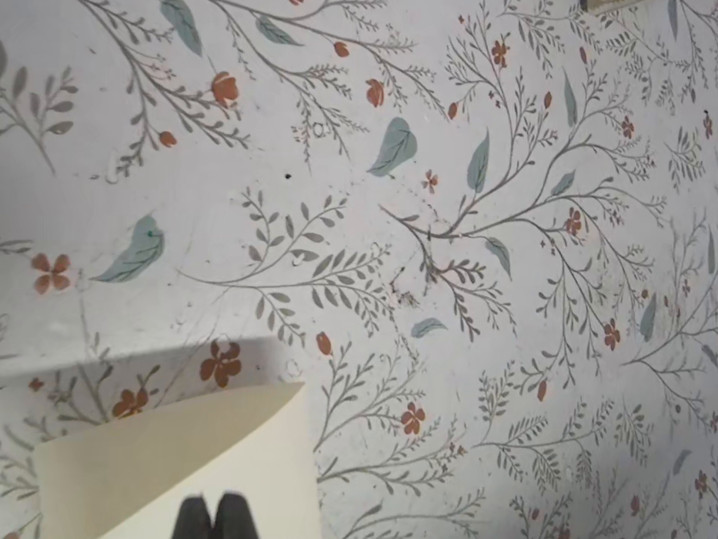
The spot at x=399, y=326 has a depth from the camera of 24.9 cm.
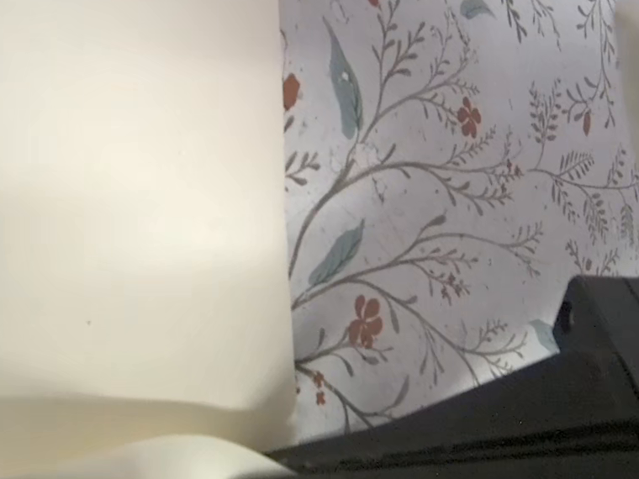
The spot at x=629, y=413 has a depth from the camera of 12.1 cm.
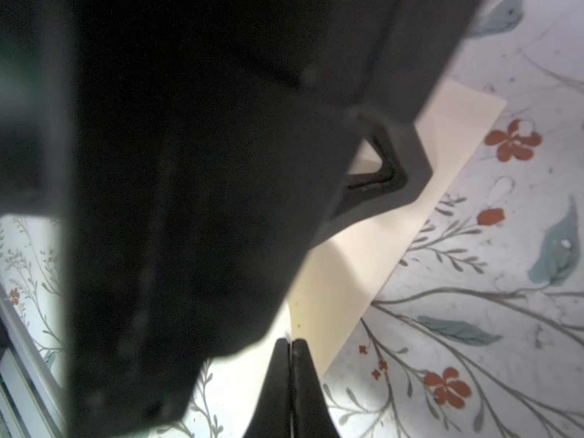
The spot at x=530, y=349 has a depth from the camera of 9.2 cm.
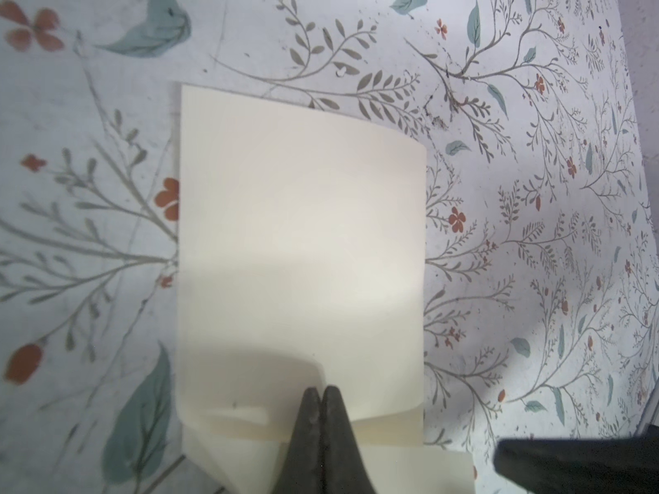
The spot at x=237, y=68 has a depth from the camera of 9.3 cm.
